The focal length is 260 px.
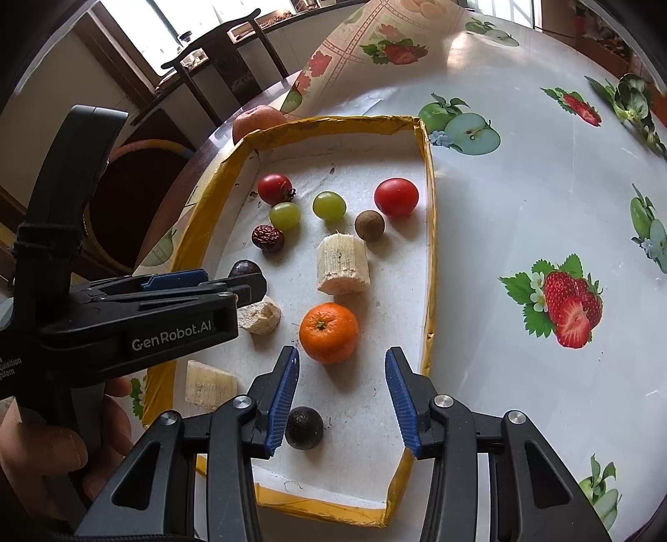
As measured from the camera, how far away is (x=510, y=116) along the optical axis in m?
0.179

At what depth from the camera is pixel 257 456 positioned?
0.211 ft

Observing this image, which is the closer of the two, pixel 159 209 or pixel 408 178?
pixel 408 178

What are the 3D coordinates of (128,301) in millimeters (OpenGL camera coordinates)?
(-89, -6, -81)

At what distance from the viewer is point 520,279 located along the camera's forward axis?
0.148 metres

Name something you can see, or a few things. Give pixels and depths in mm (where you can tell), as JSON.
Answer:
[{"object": "orange", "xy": [329, 332], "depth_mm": 140}, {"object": "tray", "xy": [429, 250]}, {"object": "small dark fruit", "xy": [304, 427], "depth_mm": 130}]

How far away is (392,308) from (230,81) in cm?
116.1

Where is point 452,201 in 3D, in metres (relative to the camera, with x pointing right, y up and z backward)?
(0.091, 0.070, -0.185)

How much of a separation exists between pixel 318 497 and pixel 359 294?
5.40 inches

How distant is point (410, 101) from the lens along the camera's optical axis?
22.9 cm

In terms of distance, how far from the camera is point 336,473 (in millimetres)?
130

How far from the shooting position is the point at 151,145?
2.634 feet

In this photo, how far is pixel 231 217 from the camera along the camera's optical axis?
233mm

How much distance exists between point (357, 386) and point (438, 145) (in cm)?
22.3

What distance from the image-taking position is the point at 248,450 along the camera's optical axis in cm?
6.3

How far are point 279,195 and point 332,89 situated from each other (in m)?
0.199

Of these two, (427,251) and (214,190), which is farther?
(214,190)
